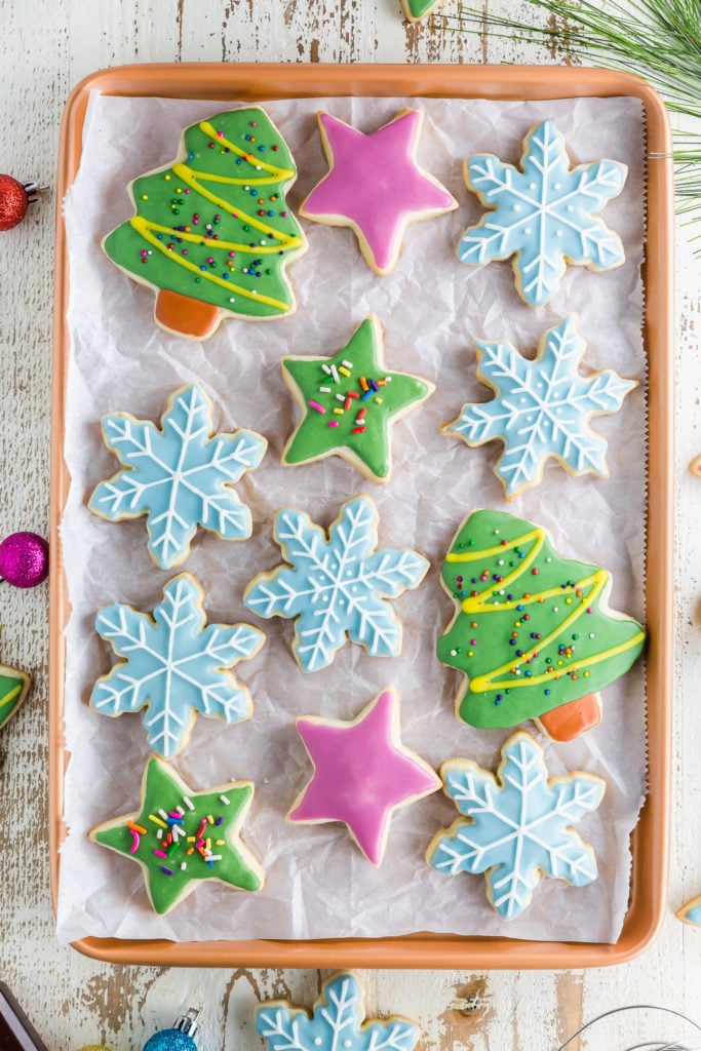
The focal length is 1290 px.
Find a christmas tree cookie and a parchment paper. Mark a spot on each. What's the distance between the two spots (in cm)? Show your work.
Christmas tree cookie: pixel (530, 628), depth ≈ 62.4 cm
Parchment paper: pixel (404, 505), depth ≈ 64.2 cm
Offset in the image plane ≈ 8.5 cm
Depth offset = 64.2 − 62.4 = 1.8 cm
Straight-line distance = √(offset in the image plane² + depth offset²) = √(8.5² + 1.8²) = 8.7 cm
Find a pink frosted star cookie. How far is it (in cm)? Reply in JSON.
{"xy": [360, 773], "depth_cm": 62.0}
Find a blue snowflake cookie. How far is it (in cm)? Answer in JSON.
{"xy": [541, 409], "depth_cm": 62.8}
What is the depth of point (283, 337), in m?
0.642
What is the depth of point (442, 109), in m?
0.637
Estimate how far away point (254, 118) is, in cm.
62.5
